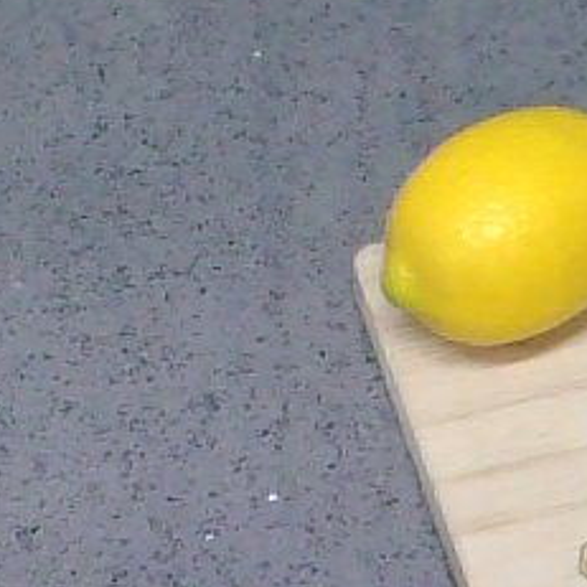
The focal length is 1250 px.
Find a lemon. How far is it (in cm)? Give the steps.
Pixel: (519, 219)
Endpoints: (515, 113), (515, 339)
Size in the image = 339 - 113 = 226 px
Actual size ≈ 6.7 cm
Distance from the camera = focal length × actual size / size in the image = 1250 × 6.7 / 226 = 37.1 cm
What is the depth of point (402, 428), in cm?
40.6
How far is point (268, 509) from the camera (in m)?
0.40
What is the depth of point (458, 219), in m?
0.36
